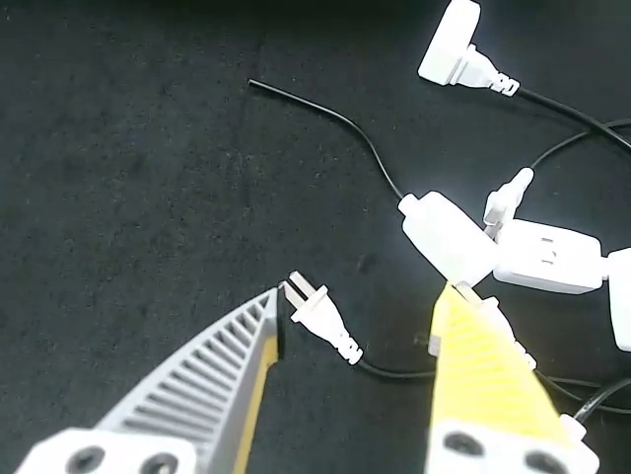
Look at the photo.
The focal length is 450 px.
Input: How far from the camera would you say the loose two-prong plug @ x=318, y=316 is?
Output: The camera is 22.2 centimeters from the loose two-prong plug @ x=318, y=316.
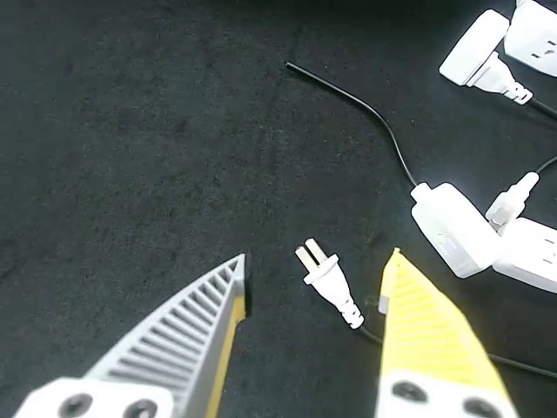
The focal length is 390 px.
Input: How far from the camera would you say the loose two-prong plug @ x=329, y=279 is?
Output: The camera is 21.8 centimeters from the loose two-prong plug @ x=329, y=279.
